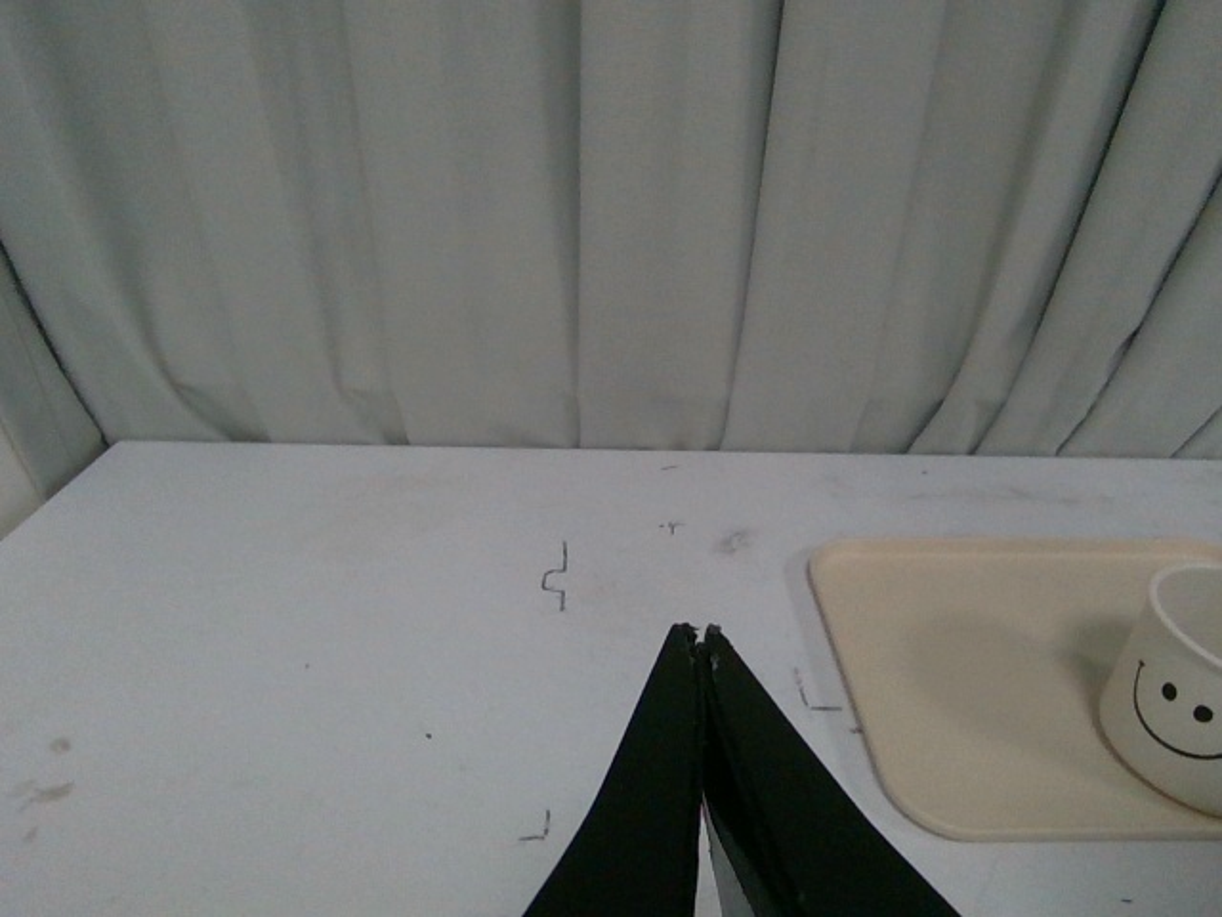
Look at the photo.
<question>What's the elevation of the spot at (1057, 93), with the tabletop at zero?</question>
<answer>0.290 m</answer>
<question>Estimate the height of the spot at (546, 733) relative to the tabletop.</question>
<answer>0.000 m</answer>
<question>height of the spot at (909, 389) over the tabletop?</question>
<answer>0.069 m</answer>
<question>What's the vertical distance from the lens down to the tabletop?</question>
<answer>0.326 m</answer>
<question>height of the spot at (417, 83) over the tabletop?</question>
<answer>0.289 m</answer>
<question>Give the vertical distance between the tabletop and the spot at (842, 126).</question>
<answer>0.268 m</answer>
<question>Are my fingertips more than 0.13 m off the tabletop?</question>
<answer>yes</answer>
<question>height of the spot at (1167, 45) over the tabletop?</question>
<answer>0.316 m</answer>
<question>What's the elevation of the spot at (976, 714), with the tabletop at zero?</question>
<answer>0.000 m</answer>
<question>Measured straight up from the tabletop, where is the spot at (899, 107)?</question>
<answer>0.280 m</answer>
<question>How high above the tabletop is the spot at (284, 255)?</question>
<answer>0.179 m</answer>
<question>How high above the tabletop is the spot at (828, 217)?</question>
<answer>0.211 m</answer>
